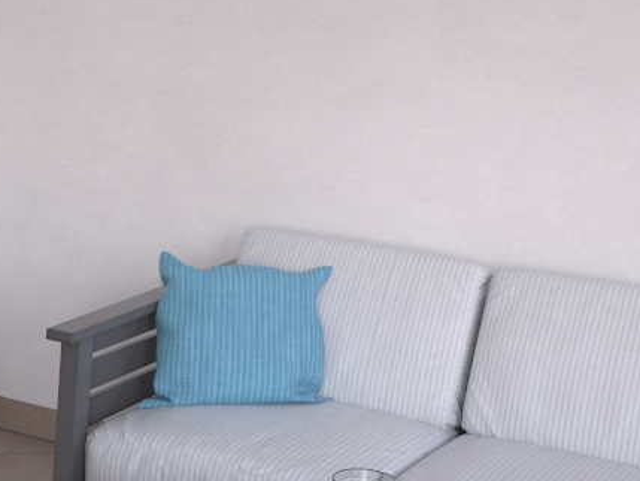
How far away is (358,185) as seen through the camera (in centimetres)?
343

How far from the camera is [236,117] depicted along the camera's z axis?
141 inches

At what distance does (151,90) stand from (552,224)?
120 centimetres

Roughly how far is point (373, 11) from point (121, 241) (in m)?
1.01

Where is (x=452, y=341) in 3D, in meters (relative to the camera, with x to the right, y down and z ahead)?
(0.31, 0.23, 3.08)

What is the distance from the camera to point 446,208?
333cm

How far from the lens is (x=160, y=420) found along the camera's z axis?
9.58ft

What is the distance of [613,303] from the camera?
295 cm

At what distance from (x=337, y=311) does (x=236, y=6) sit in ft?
2.98

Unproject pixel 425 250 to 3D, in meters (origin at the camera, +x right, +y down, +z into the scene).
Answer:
(0.27, 0.02, 3.36)

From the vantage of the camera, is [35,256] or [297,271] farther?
[35,256]

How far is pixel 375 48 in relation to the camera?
3367 mm

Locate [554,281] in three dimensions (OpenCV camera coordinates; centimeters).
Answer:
(54, 9, 302)

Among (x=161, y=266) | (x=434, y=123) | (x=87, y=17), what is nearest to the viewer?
(x=161, y=266)

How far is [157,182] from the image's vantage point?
3711 millimetres

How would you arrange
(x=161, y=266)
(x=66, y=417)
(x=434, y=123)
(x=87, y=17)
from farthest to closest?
(x=87, y=17) > (x=434, y=123) > (x=161, y=266) > (x=66, y=417)

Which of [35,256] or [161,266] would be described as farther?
[35,256]

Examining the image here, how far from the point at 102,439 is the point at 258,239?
710mm

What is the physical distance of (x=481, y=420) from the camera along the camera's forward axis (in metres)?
3.01

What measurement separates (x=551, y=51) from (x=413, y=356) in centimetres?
80

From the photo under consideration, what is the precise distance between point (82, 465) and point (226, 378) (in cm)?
36

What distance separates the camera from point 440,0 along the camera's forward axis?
3272 mm

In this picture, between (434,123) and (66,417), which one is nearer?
(66,417)
